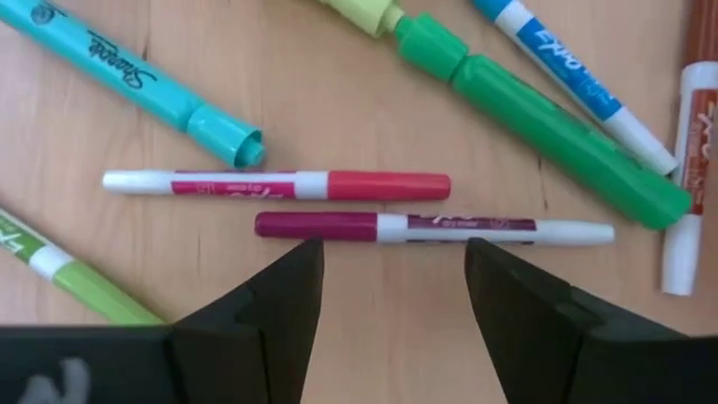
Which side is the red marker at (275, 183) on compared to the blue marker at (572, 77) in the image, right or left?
Left.
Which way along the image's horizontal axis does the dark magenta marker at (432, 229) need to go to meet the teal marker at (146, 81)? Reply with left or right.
Left.
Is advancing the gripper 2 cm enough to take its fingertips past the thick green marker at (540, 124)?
Nope.
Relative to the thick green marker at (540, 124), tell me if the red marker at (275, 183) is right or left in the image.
Left.
